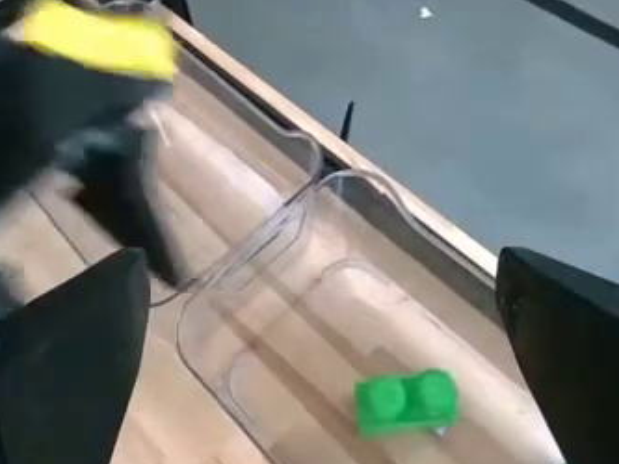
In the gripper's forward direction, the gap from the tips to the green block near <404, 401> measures 21.0 centimetres.
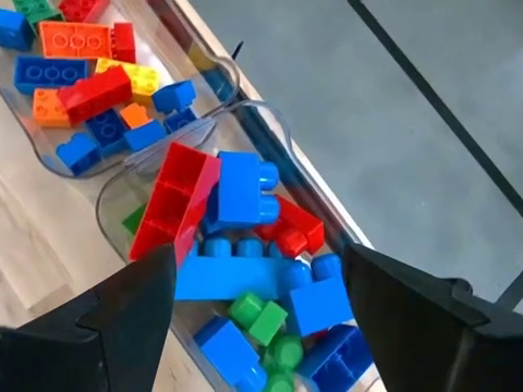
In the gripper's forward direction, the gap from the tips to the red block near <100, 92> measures 23.5 centimetres.
